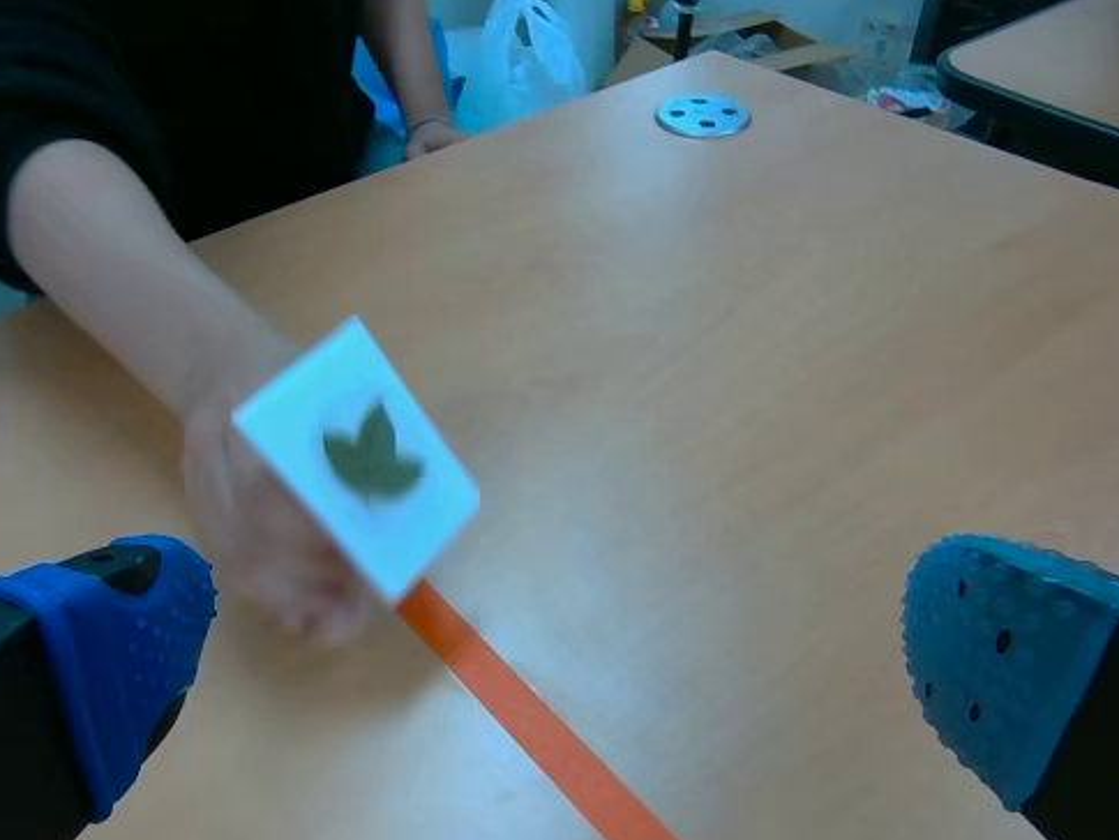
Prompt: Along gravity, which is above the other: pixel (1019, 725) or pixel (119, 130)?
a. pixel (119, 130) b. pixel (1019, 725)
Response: b. pixel (1019, 725)

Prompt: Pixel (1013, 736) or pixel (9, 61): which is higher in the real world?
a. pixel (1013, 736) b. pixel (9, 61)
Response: a. pixel (1013, 736)

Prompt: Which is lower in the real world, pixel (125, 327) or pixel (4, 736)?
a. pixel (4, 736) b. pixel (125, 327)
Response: b. pixel (125, 327)

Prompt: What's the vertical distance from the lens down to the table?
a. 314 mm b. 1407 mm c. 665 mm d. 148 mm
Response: a. 314 mm

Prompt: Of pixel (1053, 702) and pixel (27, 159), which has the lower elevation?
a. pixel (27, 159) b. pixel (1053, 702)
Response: a. pixel (27, 159)

